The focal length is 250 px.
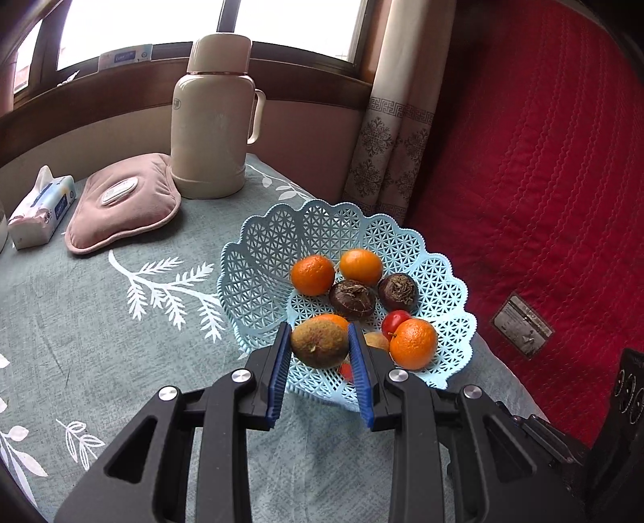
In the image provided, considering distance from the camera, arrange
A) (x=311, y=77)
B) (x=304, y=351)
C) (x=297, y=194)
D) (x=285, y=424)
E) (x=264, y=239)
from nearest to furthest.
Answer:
(x=304, y=351), (x=285, y=424), (x=264, y=239), (x=297, y=194), (x=311, y=77)

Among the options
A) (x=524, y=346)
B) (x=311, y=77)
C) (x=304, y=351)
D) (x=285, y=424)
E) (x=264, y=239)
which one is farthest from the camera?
(x=524, y=346)

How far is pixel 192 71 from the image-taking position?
0.722 ft

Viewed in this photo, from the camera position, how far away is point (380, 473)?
123 millimetres

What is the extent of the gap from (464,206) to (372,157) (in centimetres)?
40.6

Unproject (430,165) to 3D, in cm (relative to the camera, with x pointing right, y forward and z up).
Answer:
(45.3, 88.3, 41.1)

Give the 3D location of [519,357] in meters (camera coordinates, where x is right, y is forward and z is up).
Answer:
(0.825, 0.720, -0.379)

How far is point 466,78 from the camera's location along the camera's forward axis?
641mm

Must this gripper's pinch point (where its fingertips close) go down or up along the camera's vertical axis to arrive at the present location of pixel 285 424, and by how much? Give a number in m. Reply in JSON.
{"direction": "down", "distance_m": 0.075}

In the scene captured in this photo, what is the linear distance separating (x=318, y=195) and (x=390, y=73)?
1.783ft

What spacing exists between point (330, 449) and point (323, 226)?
0.22 m

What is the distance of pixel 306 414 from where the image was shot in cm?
15.3

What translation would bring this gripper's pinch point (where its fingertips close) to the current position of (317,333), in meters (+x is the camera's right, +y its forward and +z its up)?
(-0.001, -0.020, 0.004)

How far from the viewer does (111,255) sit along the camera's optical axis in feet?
0.66

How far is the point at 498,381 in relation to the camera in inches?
7.31

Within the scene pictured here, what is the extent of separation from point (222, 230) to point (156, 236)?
8.3cm

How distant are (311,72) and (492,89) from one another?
0.70 m

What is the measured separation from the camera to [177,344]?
0.548 feet

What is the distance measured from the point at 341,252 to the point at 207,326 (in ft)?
0.53

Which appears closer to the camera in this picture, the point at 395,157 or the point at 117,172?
the point at 117,172

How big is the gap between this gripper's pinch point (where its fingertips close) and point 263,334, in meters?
0.06

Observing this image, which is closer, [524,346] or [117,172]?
[117,172]

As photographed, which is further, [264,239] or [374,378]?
[264,239]

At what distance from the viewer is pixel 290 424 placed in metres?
0.14

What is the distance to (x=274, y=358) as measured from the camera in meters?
0.09

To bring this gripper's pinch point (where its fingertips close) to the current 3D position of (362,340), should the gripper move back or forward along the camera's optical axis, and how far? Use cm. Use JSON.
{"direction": "back", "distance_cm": 2.7}

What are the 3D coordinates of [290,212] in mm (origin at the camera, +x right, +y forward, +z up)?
(-29, 248, 55)
